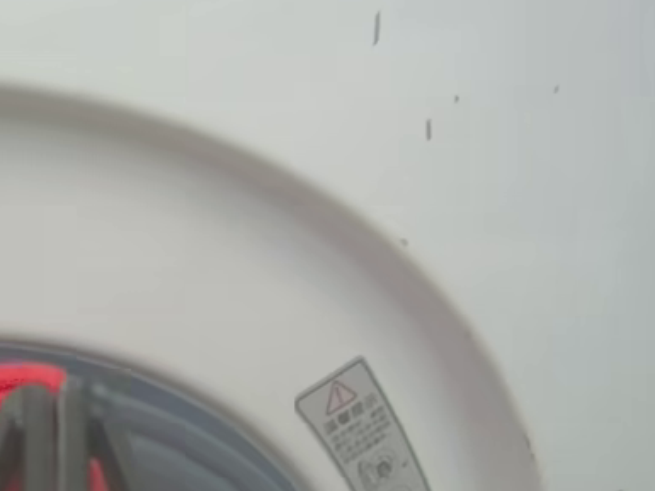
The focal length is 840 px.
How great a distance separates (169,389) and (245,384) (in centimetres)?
2.6

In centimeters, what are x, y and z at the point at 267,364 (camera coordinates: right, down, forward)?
(-1.7, 3.5, 25.4)

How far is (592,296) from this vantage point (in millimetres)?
306

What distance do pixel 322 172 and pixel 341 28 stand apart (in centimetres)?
3.5

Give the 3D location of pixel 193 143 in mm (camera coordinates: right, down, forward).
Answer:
(-33, -25, 210)

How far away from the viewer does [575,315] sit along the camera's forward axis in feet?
0.994

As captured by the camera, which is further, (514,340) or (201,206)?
(514,340)

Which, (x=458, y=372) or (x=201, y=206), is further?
(x=458, y=372)

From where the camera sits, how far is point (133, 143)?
0.673 ft

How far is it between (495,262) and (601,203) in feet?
0.148

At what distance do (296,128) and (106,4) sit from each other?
0.194 feet

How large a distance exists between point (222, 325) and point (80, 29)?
9.4 cm

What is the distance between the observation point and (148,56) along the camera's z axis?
0.195 meters

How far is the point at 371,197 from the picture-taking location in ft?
0.793

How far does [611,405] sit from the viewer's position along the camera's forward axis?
1.071ft

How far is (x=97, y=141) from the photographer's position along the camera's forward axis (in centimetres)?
20.1

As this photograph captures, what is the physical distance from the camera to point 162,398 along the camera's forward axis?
0.763 feet

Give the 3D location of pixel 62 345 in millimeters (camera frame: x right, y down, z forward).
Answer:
(-68, 25, 210)

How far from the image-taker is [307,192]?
9.14 inches

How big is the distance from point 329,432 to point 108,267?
0.326ft
